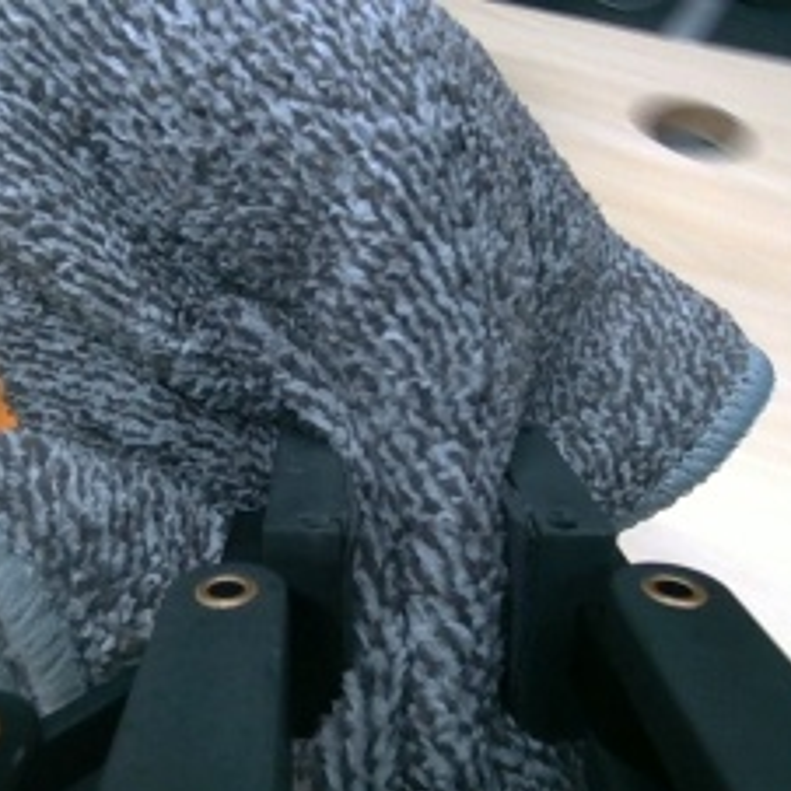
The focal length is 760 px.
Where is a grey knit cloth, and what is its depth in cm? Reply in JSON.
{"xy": [271, 222], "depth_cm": 8.6}
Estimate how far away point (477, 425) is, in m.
0.083
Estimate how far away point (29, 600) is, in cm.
8.5
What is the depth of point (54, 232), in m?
0.086
